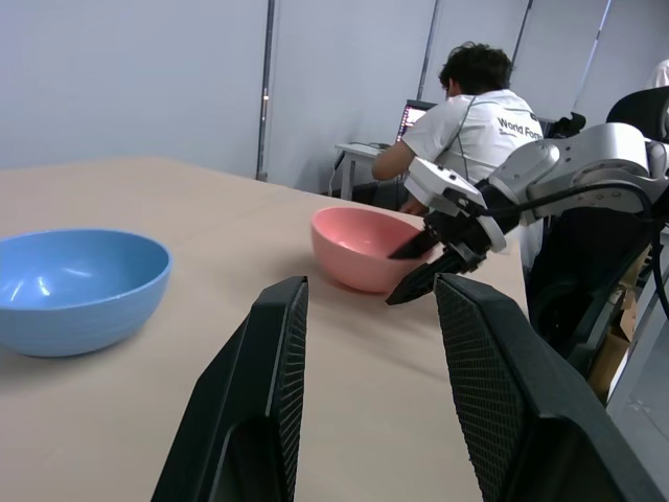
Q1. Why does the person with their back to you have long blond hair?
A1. Their hair is actually short and dark.

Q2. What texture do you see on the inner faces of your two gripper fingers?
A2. A fine grid of small ridges

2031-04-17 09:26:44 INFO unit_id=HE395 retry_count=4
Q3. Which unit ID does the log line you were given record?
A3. The log line records the unit ID HE395.

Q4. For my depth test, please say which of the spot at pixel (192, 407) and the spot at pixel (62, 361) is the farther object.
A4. spot at pixel (62, 361)

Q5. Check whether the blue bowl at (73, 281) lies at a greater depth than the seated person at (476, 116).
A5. nope

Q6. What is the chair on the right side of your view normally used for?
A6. It is normally used for sitting on, such as while working at a desk.

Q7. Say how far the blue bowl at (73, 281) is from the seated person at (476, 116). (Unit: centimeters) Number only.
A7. 99.7

